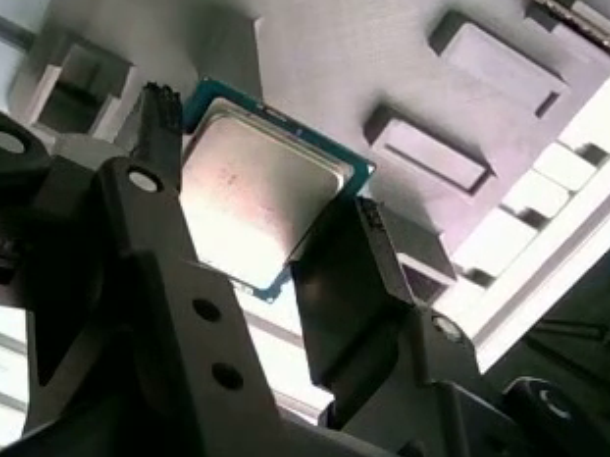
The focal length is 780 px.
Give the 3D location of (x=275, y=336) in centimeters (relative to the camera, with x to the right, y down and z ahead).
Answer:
(-1.6, 5.7, 41.6)

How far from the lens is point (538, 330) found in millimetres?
1433

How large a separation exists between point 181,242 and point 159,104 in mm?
50

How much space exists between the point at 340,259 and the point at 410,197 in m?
0.229

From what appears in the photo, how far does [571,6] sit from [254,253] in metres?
0.208

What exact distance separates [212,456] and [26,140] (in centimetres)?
5.9

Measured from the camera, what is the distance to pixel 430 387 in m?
0.106

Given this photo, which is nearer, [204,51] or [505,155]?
[204,51]

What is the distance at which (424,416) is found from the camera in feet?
0.335

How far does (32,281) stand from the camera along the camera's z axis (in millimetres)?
105

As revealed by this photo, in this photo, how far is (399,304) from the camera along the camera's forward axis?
0.423ft

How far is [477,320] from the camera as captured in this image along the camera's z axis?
422 mm

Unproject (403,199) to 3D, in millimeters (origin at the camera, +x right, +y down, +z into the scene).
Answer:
(44, -14, 371)

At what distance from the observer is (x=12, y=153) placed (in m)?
0.101

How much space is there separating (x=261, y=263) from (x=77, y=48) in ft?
0.626

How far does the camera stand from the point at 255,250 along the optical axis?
0.499 ft

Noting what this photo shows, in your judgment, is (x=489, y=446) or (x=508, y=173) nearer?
(x=489, y=446)

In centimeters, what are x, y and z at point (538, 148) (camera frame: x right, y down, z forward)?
(10.2, -3.6, 36.3)

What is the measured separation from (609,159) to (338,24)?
147 millimetres

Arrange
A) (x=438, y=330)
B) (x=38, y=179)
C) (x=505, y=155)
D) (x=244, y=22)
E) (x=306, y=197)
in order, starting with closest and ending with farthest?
(x=38, y=179), (x=438, y=330), (x=306, y=197), (x=244, y=22), (x=505, y=155)

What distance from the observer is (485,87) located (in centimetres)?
34.4

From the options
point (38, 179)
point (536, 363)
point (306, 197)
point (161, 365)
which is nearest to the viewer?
point (161, 365)

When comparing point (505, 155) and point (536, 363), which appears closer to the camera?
point (505, 155)
